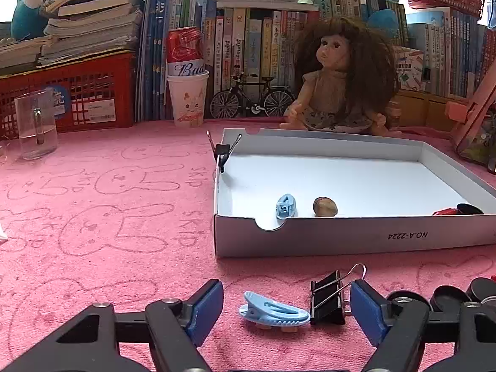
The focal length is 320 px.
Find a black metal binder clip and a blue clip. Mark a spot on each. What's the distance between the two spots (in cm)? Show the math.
Black metal binder clip: pixel (327, 300), depth: about 17.7 cm
Blue clip: pixel (261, 309), depth: about 16.4 cm
Gap across the image: about 3.7 cm
Depth gap = 17.7 - 16.4 = 1.3 cm
Straight-line distance = sqrt(gap across the image^2 + depth gap^2) = sqrt(3.7^2 + 1.3^2) = 3.9 cm
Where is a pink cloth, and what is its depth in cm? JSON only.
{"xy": [109, 218], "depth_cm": 25.1}
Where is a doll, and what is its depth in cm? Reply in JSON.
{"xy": [345, 69], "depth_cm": 50.8}
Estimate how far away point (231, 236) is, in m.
0.21
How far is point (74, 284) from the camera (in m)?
0.17
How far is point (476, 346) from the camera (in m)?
0.06
